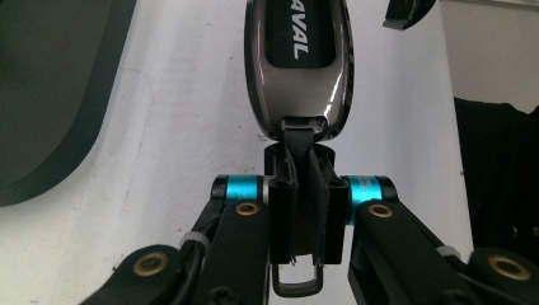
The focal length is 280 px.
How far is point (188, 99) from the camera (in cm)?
24.1
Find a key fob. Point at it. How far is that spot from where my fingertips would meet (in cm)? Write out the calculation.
Where the fingertips would meet: at (293, 170), depth ≈ 11.4 cm
Key fob: at (298, 33), depth ≈ 9.3 cm
Forward = object depth - fingertip depth = 9.3 - 11.4 = -2.1 cm
Right of the fingertips ≈ 0.0 cm
Down from the fingertips ≈ -4.8 cm
Straight-line distance = √(forward² + right² + down²) = √((-2.1)² + 0.0² + (-4.8)²) = 5.2 cm
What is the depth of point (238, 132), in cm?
23.1
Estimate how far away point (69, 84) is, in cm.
24.6
